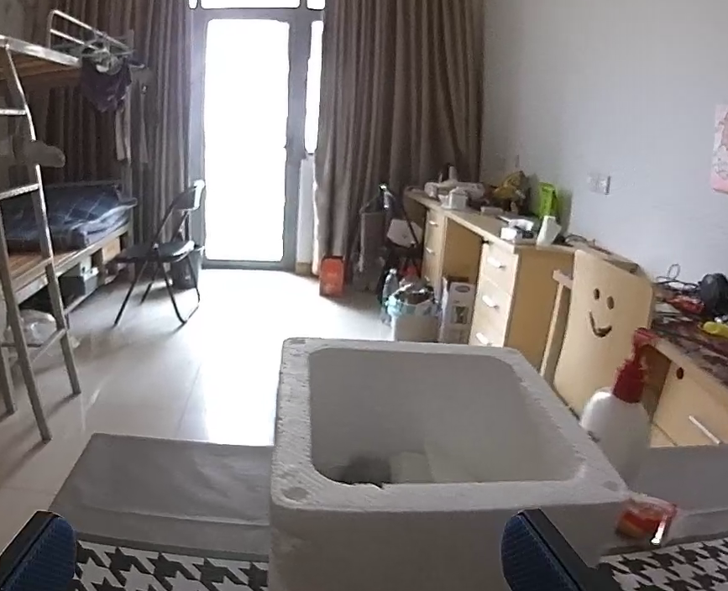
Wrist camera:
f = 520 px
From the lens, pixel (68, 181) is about 3364 mm away.
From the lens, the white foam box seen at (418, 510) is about 199 mm away.
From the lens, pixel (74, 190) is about 3199 mm away.
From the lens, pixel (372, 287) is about 3514 mm away.
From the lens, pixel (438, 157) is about 3796 mm away.
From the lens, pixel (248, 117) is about 3671 mm away.
